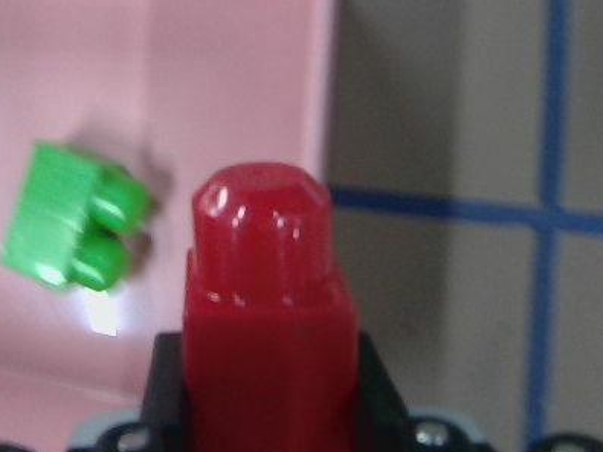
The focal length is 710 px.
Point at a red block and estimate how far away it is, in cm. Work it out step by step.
Pixel: (267, 335)
Opposite edges: (183, 323), (356, 323)
Size in the image = 356 - 183 = 173 px
True size: about 3.1 cm
Depth = focal length * true size / size in the image = 710 * 3.1 / 173 = 12.7 cm
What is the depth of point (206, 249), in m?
0.132
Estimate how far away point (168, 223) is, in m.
0.353
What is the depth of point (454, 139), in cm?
32.4
